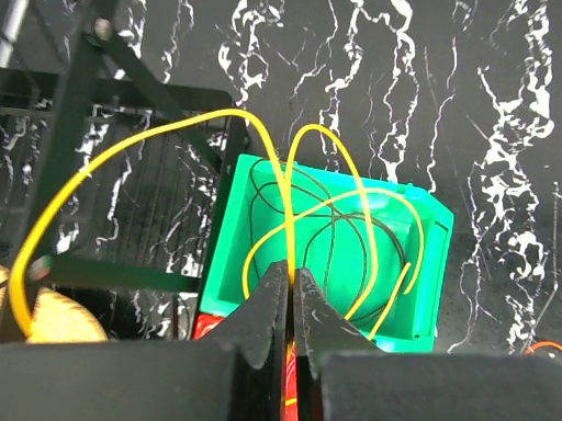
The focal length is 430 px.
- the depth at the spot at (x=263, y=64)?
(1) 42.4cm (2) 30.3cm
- (1) 42.4cm
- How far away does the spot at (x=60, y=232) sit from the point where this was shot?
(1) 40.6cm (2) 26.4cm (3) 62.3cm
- (1) 40.6cm
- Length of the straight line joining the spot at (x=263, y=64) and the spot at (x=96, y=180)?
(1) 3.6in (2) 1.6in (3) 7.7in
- (3) 7.7in
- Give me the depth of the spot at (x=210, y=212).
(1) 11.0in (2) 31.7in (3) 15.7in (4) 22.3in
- (3) 15.7in
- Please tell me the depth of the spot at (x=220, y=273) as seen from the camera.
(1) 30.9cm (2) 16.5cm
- (1) 30.9cm
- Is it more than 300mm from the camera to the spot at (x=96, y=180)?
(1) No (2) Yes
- (2) Yes
